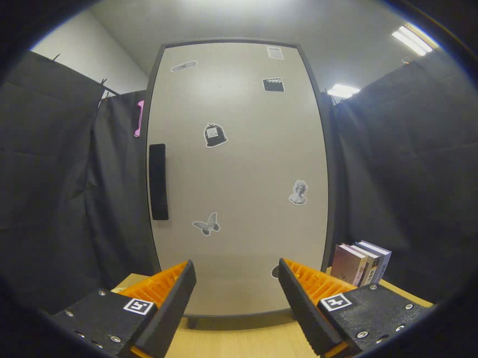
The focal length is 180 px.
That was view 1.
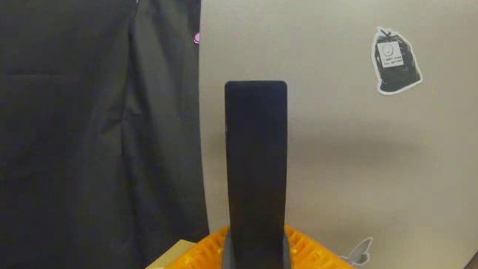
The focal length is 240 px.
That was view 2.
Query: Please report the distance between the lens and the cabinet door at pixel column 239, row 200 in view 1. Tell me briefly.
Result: It's about 31 centimetres away.
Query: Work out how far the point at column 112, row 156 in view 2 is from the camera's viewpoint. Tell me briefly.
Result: Roughly 104 centimetres from the viewpoint.
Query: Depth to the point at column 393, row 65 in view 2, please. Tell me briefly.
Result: Somewhere near 15 centimetres.
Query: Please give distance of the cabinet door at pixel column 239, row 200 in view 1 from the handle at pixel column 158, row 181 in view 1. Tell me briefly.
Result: Somewhere around 15 centimetres.
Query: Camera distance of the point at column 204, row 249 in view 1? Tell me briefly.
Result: About 31 centimetres.
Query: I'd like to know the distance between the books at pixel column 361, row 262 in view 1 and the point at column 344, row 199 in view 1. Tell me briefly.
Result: Straight line: 50 centimetres.
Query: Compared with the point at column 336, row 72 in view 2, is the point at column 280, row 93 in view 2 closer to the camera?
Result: yes
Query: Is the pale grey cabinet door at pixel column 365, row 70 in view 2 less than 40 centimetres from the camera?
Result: yes
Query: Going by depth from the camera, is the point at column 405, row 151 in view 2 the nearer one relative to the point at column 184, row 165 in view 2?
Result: yes
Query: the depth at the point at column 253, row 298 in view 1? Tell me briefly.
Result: I'd say 32 centimetres.
